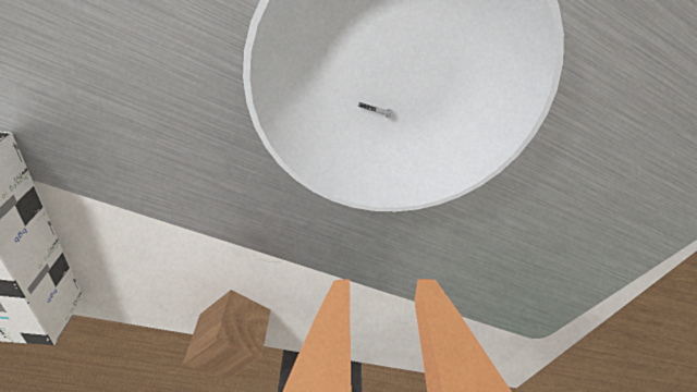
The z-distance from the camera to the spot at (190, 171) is 24.9 centimeters.
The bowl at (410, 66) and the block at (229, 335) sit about 23.8 centimeters from each other.
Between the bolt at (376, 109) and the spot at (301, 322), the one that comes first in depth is the bolt at (376, 109).
